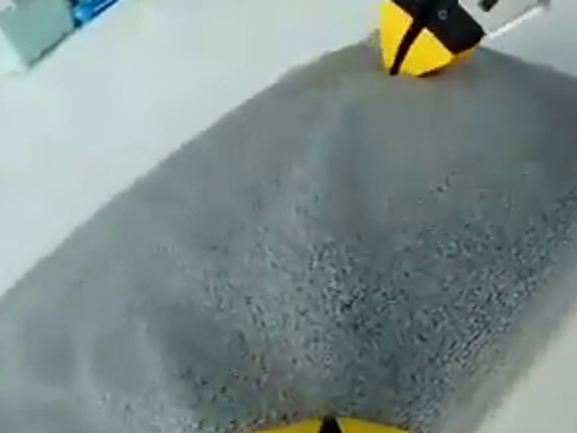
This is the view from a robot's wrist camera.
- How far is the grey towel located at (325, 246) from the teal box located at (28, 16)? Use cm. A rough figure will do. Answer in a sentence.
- In the real scene, the grey towel located at (325, 246) and the teal box located at (28, 16) are separated by 71 cm, point to point.
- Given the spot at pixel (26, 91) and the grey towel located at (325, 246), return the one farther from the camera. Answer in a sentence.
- Comparing the grey towel located at (325, 246) and the spot at pixel (26, 91), the more distant object is the spot at pixel (26, 91).
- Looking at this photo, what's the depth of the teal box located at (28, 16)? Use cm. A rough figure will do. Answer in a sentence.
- Measured from the camera, the teal box located at (28, 16) is 55 cm away.
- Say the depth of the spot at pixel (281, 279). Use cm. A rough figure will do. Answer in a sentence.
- The estimated depth of the spot at pixel (281, 279) from the camera is 14 cm.
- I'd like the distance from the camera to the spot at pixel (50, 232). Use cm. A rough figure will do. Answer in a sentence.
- Looking through the camera, the spot at pixel (50, 232) is about 24 cm away.
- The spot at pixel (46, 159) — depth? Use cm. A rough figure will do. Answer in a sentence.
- Measured from the camera, the spot at pixel (46, 159) is 32 cm away.
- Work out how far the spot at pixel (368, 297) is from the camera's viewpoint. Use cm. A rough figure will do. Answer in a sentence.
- The spot at pixel (368, 297) lies at roughly 13 cm from the camera.
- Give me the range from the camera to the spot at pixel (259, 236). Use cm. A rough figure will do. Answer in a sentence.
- The camera's distance to the spot at pixel (259, 236) comes out to 16 cm.
